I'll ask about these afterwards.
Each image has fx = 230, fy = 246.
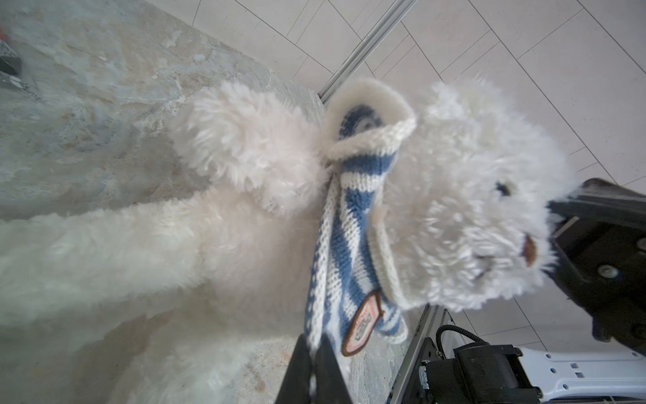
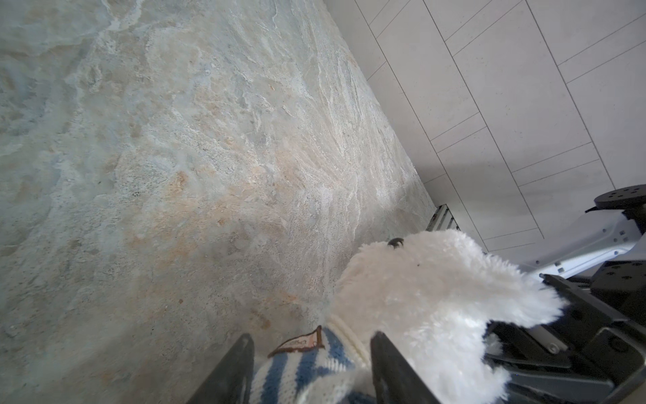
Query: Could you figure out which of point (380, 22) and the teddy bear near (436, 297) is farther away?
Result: Point (380, 22).
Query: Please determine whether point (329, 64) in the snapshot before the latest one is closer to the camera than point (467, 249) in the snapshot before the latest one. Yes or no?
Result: No.
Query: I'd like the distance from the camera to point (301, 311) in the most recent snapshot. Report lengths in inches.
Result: 11.6 inches.
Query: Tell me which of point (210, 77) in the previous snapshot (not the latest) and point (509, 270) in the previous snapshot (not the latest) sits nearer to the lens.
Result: Point (509, 270) in the previous snapshot (not the latest).
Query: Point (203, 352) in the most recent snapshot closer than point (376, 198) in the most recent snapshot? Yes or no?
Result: Yes.
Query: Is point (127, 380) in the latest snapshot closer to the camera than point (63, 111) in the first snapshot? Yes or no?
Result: Yes.
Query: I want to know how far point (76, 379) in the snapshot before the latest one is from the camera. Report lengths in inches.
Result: 5.9 inches.
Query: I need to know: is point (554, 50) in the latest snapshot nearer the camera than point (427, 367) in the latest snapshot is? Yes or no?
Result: No.
